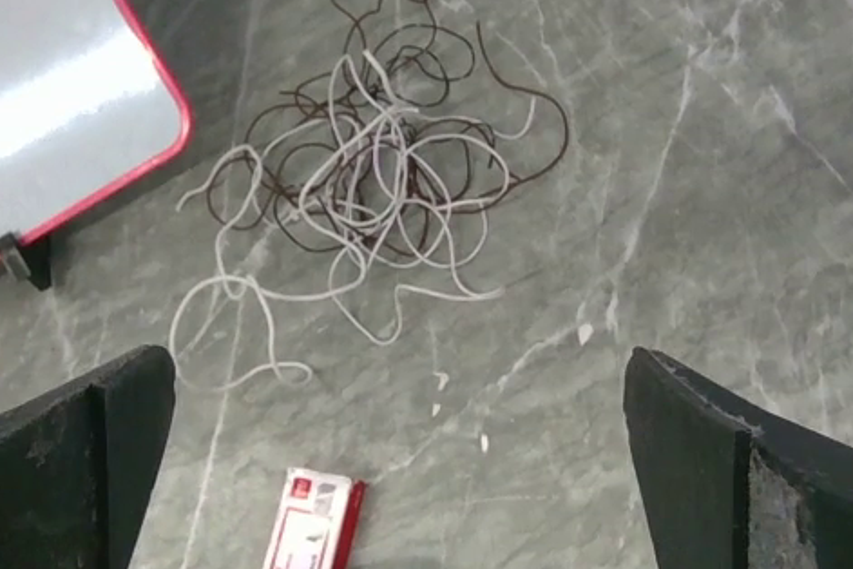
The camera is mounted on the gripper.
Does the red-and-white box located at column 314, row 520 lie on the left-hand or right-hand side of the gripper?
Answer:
Left
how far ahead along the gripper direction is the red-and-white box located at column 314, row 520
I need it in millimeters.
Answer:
About 73 mm
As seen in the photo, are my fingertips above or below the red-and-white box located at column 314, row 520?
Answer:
Above
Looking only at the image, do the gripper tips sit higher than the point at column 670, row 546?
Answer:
Yes
